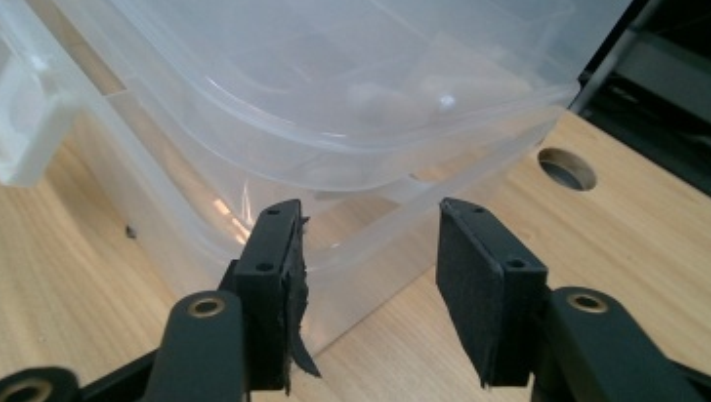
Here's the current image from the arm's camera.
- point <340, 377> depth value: 20.1 cm
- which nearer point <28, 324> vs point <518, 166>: Point <28, 324>
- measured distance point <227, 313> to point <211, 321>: 0.3 cm
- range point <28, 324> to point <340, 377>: 14.6 cm
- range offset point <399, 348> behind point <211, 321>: 15.3 cm
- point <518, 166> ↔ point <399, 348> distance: 19.1 cm
